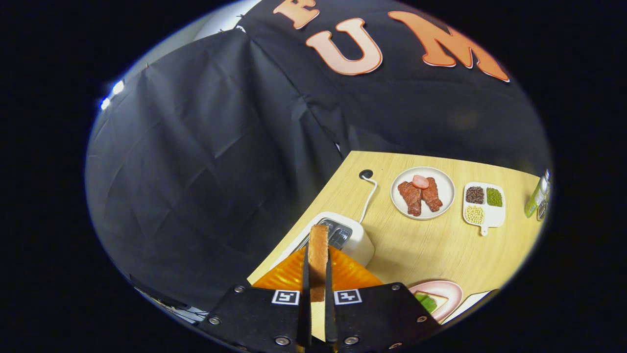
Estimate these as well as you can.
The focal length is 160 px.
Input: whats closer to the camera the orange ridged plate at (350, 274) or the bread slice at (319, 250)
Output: The closer one is the orange ridged plate.
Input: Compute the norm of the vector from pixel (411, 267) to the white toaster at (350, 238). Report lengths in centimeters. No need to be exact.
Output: About 20 cm apart.
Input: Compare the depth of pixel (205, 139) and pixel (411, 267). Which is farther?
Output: Probably pixel (205, 139).
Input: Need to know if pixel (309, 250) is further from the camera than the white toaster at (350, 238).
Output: Nope.
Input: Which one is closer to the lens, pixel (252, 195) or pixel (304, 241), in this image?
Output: Pixel (304, 241).
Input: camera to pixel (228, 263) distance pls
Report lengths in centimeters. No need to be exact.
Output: Maybe 73 cm.
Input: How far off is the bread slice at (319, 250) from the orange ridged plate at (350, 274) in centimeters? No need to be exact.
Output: Close to 4 cm.
